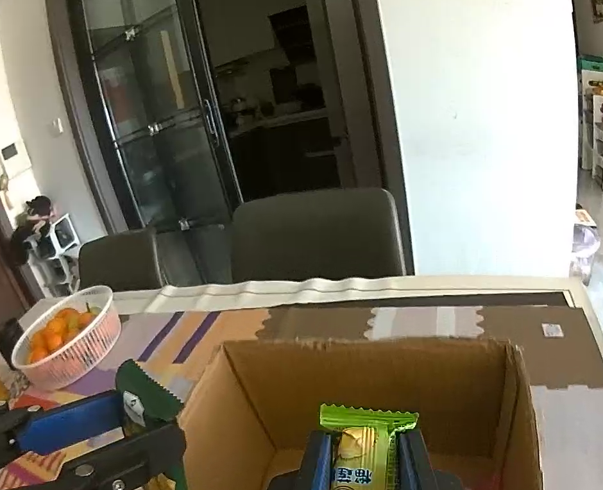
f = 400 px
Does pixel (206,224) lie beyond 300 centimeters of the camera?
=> no
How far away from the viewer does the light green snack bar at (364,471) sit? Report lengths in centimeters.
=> Looks like 10 centimeters.
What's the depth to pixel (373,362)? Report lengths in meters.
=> That's 0.28 meters.
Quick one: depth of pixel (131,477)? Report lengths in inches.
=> It's roughly 4 inches from the lens.
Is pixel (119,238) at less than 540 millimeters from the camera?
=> no
